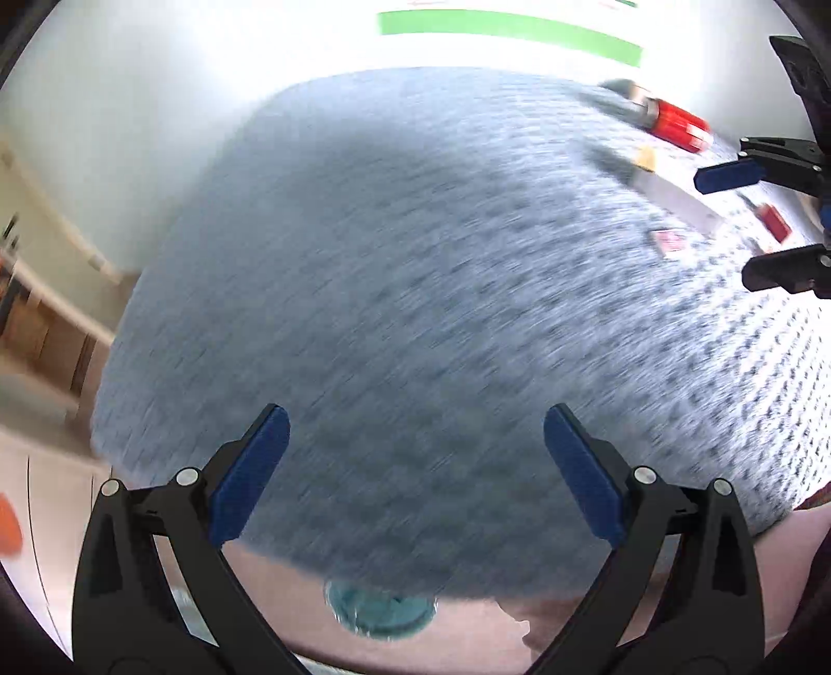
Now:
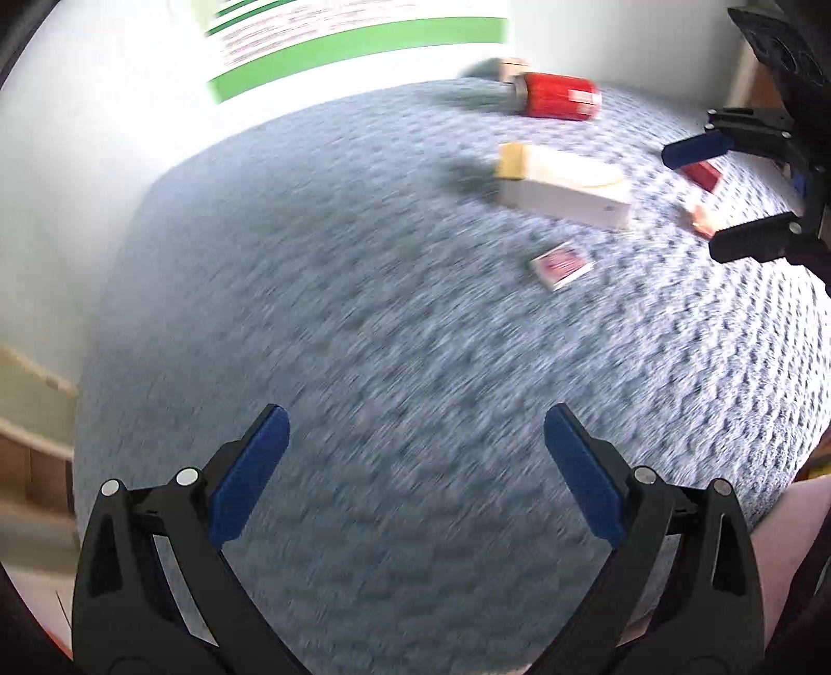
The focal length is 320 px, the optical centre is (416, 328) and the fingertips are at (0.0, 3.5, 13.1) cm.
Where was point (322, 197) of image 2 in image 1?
[484, 134]
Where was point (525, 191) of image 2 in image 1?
[653, 183]
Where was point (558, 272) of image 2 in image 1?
[669, 245]
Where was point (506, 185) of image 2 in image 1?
[640, 173]
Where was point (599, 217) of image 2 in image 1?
[701, 221]
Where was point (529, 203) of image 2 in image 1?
[653, 193]
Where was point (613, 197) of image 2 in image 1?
[714, 209]
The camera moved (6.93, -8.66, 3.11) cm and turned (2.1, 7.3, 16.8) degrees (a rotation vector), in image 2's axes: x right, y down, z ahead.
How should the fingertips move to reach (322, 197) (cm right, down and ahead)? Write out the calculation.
In image 1: (484, 134)
Lens distortion: too large to triangulate
Depth by eye ≈ 28.1 cm
Right of the camera ≈ -9.1 cm
Down from the camera ≈ -12.7 cm
From the fingertips = (right, down, depth) - fingertips = (-9.1, -12.7, 28.1) - (0.0, 3.5, 13.1) = (-9.1, -16.2, 15.0) cm
Is that point where the fingertips would close? no
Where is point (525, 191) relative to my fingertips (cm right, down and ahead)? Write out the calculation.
In image 1: (653, 183)
Lens distortion: too large to triangulate
Depth by eye ≈ 23.8 cm
Right of the camera ≈ 9.1 cm
Down from the camera ≈ -11.4 cm
From the fingertips = (right, down, depth) - fingertips = (9.1, -11.4, 23.8) - (0.0, 3.5, 13.1) = (9.1, -14.9, 10.7) cm
Is that point where the fingertips would close? no
